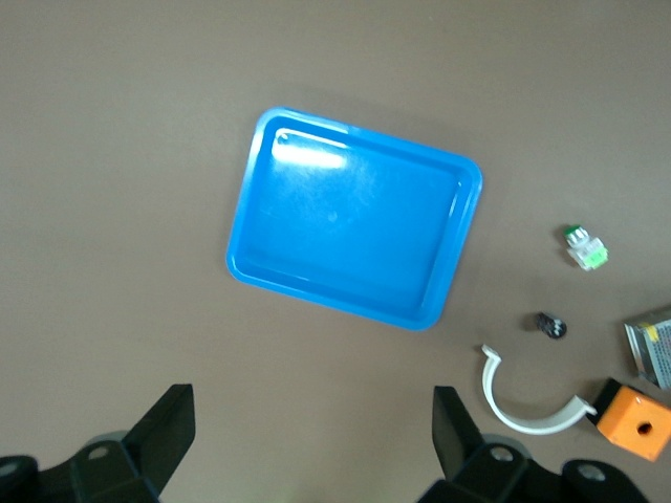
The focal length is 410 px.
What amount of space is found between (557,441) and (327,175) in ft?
1.863

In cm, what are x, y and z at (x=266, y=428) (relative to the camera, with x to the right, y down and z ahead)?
(-12.1, 29.0, 68.2)

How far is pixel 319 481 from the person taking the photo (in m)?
0.693

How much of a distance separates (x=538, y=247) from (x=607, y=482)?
577 mm

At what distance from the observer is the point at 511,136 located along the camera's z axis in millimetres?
590

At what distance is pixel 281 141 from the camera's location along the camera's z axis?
0.608m

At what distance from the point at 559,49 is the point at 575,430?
0.585 meters

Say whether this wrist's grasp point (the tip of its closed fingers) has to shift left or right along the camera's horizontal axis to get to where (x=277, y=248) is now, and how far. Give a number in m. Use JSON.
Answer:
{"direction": "left", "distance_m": 0.085}

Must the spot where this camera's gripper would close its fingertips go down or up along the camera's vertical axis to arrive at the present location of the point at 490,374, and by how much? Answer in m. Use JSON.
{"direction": "down", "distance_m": 0.121}

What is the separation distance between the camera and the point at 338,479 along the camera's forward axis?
69.0 centimetres

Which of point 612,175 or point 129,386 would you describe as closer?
point 612,175

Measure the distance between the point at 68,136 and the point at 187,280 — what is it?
0.938ft

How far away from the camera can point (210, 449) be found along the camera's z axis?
694mm

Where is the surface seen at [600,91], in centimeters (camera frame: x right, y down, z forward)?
(37.2, -23.4, 57.3)

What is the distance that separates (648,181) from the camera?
0.589 m

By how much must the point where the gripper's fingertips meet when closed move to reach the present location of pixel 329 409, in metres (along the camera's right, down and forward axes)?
(-0.005, 0.191, 0.507)

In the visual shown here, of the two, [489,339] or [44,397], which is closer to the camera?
[489,339]

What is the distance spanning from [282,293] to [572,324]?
1.497 feet

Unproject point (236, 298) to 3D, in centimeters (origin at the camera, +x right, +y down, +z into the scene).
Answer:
(-16.4, 6.7, 65.0)

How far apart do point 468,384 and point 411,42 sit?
52.8 cm

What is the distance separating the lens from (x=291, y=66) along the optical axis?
591 mm

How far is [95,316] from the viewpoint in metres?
0.668

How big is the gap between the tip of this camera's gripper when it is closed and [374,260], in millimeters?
472

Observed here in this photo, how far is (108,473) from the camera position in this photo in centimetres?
9.6

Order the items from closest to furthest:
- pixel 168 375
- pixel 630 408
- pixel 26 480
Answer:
pixel 26 480 < pixel 630 408 < pixel 168 375

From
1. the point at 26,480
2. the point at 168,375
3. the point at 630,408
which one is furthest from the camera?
the point at 168,375
